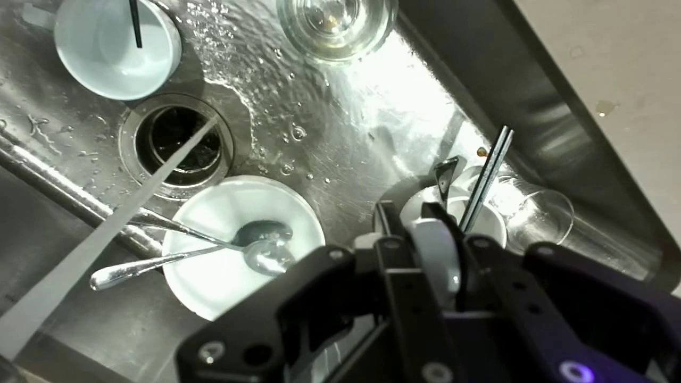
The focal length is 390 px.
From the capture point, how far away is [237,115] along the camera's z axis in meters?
0.42

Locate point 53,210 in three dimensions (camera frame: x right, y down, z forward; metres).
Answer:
(-0.292, 0.019, 0.394)

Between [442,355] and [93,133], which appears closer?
[442,355]

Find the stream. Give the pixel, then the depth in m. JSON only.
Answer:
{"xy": [133, 205], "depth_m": 0.212}

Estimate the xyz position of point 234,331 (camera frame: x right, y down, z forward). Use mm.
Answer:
(-25, 32, 89)

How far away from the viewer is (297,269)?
0.371 feet

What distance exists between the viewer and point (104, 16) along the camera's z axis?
1.083 feet

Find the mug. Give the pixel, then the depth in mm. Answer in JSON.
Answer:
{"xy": [436, 255], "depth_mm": 132}

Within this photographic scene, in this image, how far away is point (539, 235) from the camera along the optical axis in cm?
46.7

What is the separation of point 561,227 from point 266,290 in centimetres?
41.2

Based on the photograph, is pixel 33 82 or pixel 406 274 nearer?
pixel 406 274

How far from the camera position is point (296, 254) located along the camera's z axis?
0.43 meters

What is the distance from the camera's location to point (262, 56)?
0.40 m

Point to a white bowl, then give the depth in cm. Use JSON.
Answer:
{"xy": [212, 292], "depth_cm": 41.8}

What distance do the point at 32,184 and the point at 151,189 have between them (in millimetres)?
248

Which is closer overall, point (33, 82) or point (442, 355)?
point (442, 355)

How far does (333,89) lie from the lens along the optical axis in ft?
1.36

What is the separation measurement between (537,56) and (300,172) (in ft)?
0.88

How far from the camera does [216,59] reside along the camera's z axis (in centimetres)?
39.3

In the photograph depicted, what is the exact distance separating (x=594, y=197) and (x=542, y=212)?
9.8 centimetres
